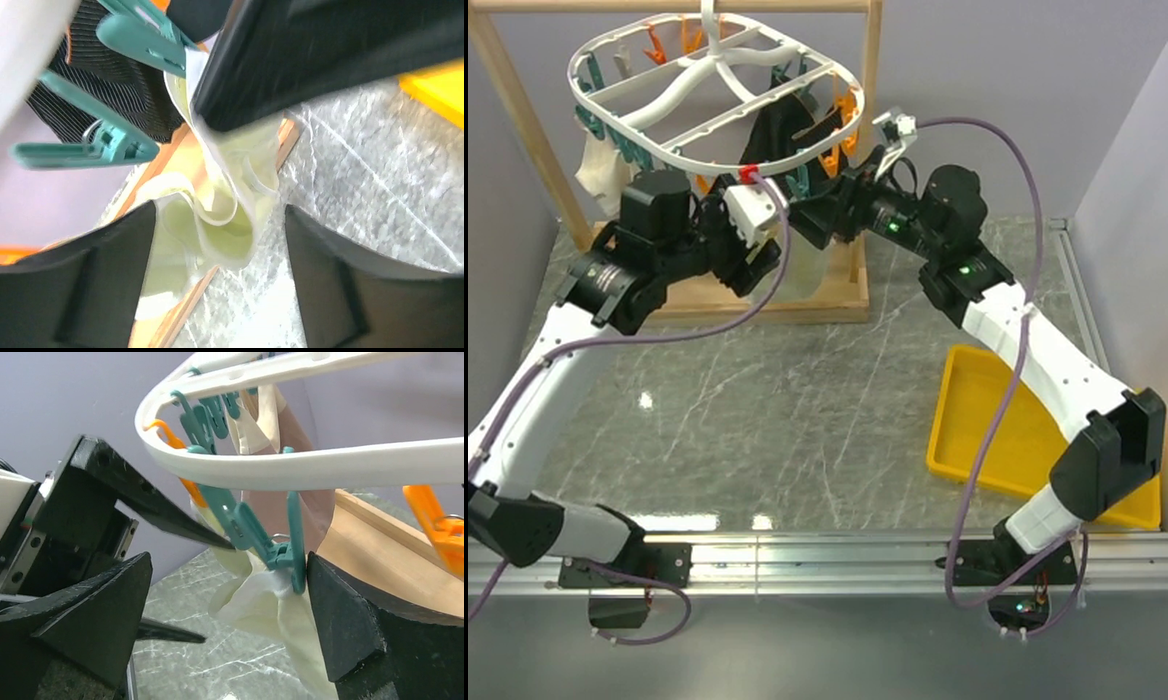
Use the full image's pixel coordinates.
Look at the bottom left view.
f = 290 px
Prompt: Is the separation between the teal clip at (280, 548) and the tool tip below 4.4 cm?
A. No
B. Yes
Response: B. Yes

